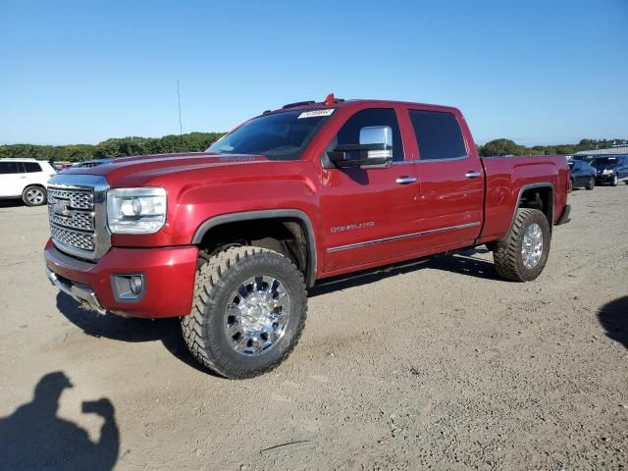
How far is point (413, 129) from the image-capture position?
184 inches

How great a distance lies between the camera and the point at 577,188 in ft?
73.6

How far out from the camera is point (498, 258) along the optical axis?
5.75m

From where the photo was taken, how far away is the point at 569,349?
12.5 feet

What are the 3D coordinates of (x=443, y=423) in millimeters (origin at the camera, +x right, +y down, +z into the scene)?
(756, 1101, 2814)

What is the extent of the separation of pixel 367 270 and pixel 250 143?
5.22 feet

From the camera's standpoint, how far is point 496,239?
558 cm

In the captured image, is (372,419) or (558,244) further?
(558,244)

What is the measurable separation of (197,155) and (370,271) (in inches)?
73.0

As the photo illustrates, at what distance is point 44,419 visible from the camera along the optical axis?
2924mm

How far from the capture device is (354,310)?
491 cm

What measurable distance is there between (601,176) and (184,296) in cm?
2692

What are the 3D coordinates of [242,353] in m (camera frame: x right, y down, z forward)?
(-0.50, 0.83, 3.38)

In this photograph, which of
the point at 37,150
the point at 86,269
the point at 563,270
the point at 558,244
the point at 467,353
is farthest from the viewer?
the point at 37,150

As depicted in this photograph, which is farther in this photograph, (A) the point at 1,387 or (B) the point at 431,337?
(B) the point at 431,337

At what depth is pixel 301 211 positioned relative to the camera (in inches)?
140

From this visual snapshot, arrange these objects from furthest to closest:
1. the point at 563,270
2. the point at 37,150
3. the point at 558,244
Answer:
the point at 37,150 → the point at 558,244 → the point at 563,270

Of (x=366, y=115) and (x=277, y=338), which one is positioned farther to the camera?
(x=366, y=115)

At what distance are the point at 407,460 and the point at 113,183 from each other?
7.81 ft

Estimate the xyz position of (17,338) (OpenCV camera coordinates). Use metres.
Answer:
(-2.60, 0.90, 4.21)

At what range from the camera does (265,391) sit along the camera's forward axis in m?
3.27

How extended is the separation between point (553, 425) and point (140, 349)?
3066 millimetres

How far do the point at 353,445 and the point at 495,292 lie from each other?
11.2 ft
